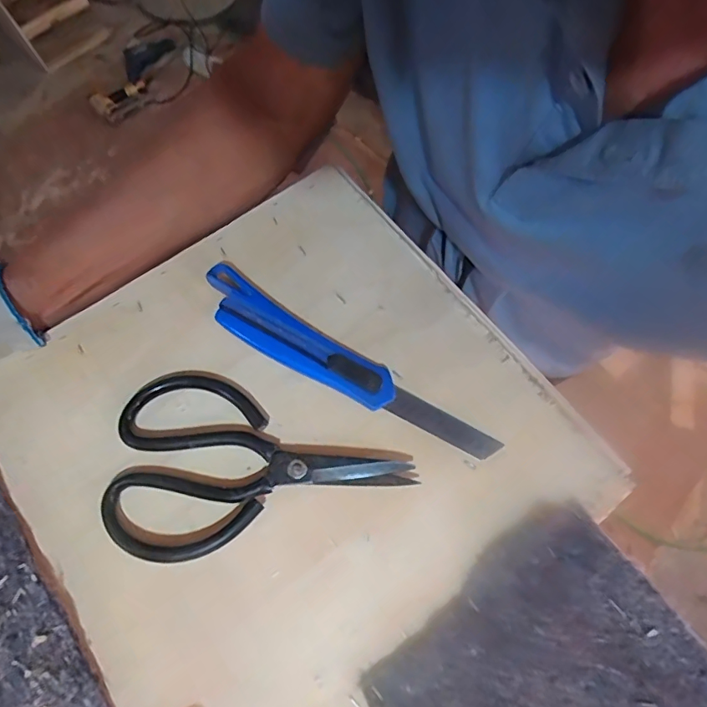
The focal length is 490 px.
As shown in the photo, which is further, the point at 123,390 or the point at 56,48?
the point at 56,48

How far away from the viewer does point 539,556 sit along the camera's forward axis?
0.303 m

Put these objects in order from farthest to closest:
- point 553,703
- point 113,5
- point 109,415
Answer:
point 113,5 → point 109,415 → point 553,703

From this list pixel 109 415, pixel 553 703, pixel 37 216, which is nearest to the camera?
pixel 553 703

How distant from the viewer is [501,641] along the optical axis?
0.932 ft

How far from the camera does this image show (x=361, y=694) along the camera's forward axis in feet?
0.902

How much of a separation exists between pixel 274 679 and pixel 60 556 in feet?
0.478

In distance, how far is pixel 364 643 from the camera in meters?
0.287

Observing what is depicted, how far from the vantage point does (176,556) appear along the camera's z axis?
295 millimetres

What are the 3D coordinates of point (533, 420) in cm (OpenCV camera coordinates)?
(12.3, 4.6, 33.8)

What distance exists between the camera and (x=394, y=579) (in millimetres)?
302

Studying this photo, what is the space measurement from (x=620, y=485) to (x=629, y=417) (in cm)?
130.5

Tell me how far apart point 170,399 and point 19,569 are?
12.7 centimetres

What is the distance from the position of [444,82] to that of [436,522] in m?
0.262

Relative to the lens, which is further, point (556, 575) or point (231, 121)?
point (231, 121)

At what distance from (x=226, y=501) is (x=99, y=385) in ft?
0.404

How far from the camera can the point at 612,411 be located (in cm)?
146.7

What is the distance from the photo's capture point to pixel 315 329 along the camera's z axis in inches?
13.89

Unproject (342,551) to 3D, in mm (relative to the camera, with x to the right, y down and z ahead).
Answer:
(-7, 122, 306)

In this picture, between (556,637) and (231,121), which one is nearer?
(556,637)

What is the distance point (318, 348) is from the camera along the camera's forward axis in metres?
0.345

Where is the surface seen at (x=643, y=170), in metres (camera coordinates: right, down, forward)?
(0.115, -0.073, 0.197)

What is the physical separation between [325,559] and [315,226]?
24.4 centimetres
